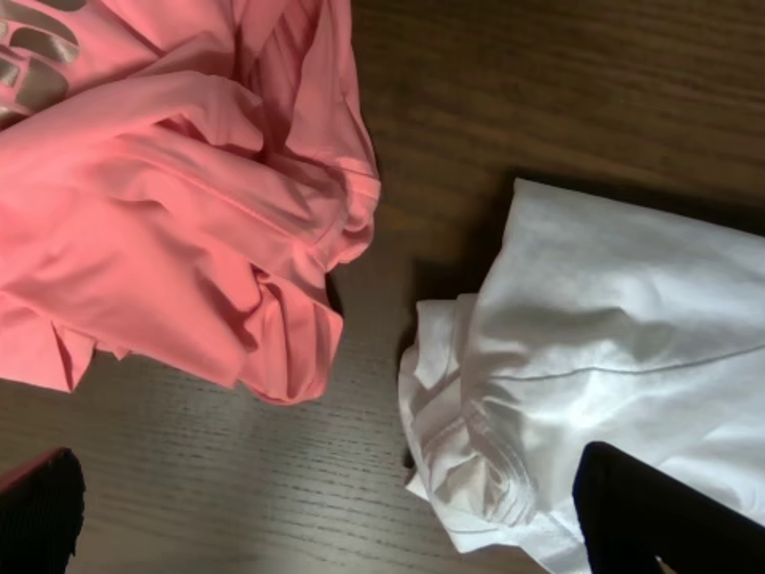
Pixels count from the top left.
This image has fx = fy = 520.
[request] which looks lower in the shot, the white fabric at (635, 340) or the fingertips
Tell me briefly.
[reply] The fingertips are lower in the shot.
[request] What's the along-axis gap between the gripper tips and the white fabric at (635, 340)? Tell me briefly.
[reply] 0.125 meters from the fingertips.
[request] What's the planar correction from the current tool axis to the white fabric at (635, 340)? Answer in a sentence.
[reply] It's 0.142 meters right and 0.050 meters down in the gripper's frame.
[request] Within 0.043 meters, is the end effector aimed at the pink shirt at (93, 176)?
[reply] No.
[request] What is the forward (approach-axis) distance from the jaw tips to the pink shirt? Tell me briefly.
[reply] 0.129 meters forward.
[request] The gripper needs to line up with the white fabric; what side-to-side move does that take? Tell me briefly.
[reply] About 0.142 meters right.
